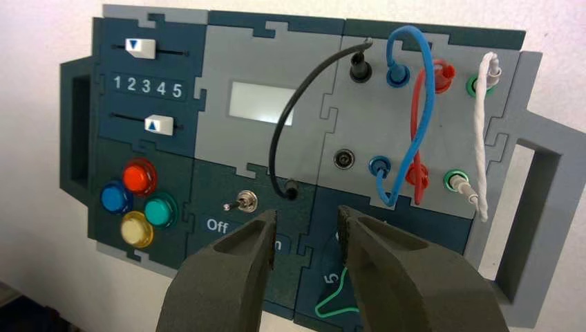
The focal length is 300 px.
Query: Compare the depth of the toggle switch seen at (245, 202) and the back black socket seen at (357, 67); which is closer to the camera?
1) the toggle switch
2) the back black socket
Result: 2) the back black socket
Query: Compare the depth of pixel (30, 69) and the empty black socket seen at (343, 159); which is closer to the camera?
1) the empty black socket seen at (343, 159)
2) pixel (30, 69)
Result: 1) the empty black socket seen at (343, 159)
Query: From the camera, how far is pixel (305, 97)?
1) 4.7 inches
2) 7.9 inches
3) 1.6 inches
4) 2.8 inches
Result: 2) 7.9 inches
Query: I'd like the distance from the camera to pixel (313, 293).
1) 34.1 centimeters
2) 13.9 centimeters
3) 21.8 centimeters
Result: 3) 21.8 centimeters
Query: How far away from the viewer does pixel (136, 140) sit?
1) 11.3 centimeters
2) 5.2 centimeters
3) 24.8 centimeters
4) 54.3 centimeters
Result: 3) 24.8 centimeters
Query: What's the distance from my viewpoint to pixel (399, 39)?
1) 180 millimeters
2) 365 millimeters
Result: 1) 180 millimeters
